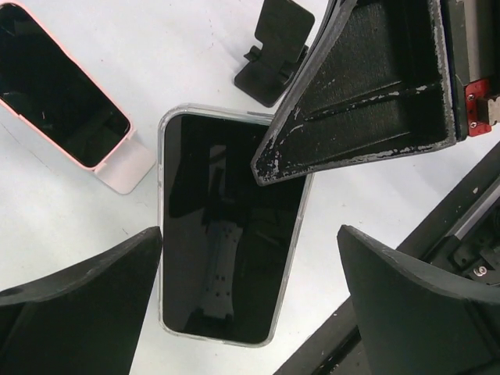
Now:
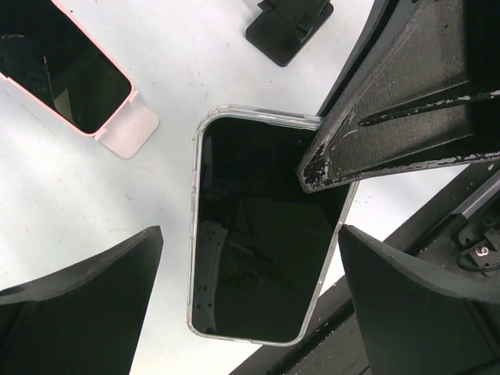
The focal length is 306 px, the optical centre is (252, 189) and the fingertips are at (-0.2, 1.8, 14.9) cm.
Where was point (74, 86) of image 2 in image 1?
[78, 123]
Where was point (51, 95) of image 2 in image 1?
[57, 131]
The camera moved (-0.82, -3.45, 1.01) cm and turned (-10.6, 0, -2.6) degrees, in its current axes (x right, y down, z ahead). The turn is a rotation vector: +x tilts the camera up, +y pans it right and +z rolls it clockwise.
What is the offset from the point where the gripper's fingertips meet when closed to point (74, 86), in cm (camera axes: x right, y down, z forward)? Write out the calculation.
Same point in image 1: (78, 123)
Lens distortion: small
Without the rotation = (78, 123) rotated by (10.6, 0, 2.6) degrees = (72, 52)
Disparity in y = 52 - 86 = -34 px
Pixels from centre = 52 - 189 = -137 px
Depth = (focal length * move down - pixels from centre * move ahead) / disparity = (306 * (-3.45) - (-137) * 1.01) / (-34) = (-1055.7 - (-138.37)) / (-34) = -917.33 / (-34) = 27.0 cm
Right of the camera ≈ -15.9 cm
Down from the camera ≈ -9.3 cm
Offset = (right, down, depth) - fingertips = (-15.9, -9.3, 27.0) - (-0.2, 1.8, 14.9) = (-15.7, -11.1, 12.1) cm
Between the fingers? no
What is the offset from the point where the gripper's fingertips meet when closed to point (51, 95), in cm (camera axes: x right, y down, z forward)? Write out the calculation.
Same point in image 1: (57, 131)
Lens distortion: small
Without the rotation = (57, 131) rotated by (10.6, 0, 2.6) degrees = (50, 60)
Disparity in y = 60 - 95 = -35 px
Pixels from centre = 60 - 189 = -129 px
Depth = (focal length * move down - pixels from centre * move ahead) / disparity = (306 * (-3.45) - (-129) * 1.01) / (-35) = (-1055.7 - (-130.29)) / (-35) = -925.41 / (-35) = 26.4 cm
Right of the camera ≈ -17.6 cm
Down from the camera ≈ -8.2 cm
Offset = (right, down, depth) - fingertips = (-17.6, -8.2, 26.4) - (-0.2, 1.8, 14.9) = (-17.4, -10.0, 11.5) cm
Between the fingers? no
